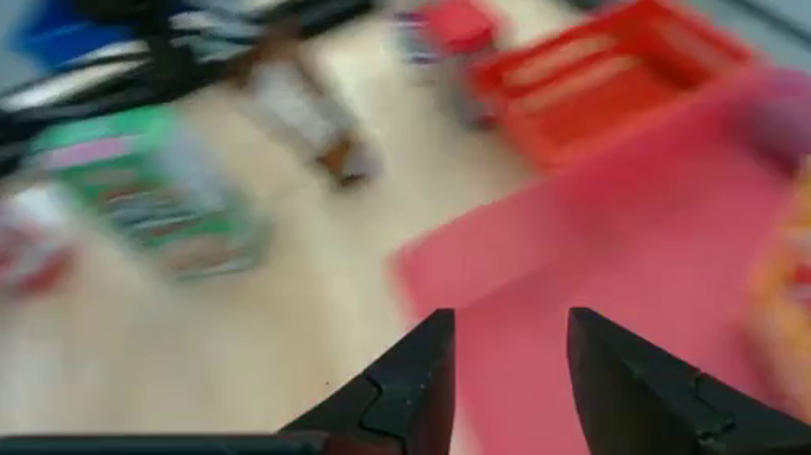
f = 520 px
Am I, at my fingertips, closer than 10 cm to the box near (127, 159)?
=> nope
